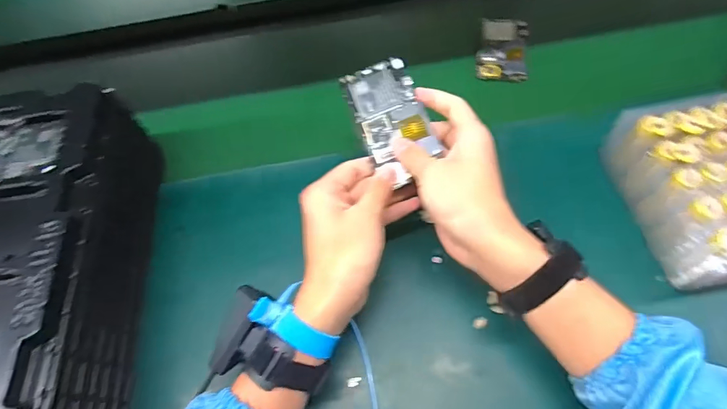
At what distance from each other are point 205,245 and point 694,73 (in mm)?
650

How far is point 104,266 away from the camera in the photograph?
1.256 feet

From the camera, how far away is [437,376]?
36.8 centimetres

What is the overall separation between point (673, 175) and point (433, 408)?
30.6cm

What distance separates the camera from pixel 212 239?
19.12 inches

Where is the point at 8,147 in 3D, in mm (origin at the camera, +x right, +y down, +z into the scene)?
(-349, -56, 397)

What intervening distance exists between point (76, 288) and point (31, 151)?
0.153 metres

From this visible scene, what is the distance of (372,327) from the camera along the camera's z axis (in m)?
0.388

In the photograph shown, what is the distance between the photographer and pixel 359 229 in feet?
1.069

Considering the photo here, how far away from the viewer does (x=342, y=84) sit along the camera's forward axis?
0.407 meters

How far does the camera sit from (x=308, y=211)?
337 millimetres

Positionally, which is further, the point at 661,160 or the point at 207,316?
the point at 207,316

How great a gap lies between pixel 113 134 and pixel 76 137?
0.036m

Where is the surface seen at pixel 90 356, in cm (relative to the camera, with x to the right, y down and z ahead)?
(-23.3, 13.0, 34.6)

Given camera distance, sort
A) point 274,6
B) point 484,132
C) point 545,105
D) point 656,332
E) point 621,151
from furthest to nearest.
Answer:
point 274,6 > point 545,105 > point 621,151 > point 484,132 > point 656,332

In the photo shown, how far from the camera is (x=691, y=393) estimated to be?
0.823ft

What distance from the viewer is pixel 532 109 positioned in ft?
2.092

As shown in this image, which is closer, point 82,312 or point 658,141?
point 82,312

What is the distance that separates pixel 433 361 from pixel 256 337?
0.531 ft

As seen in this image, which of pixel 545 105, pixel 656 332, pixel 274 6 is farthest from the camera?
pixel 274 6

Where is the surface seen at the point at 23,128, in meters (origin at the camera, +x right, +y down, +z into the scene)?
(-0.345, -0.077, 0.410)

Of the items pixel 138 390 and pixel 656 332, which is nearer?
pixel 656 332

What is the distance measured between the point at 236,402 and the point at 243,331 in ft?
0.184
